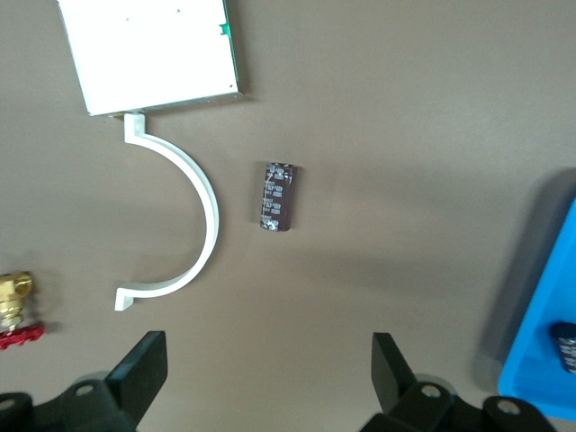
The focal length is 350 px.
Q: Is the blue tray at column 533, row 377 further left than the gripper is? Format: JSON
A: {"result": false}
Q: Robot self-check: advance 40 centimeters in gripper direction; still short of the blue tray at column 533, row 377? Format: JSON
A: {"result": false}
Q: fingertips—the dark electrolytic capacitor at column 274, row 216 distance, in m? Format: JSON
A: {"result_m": 0.173}
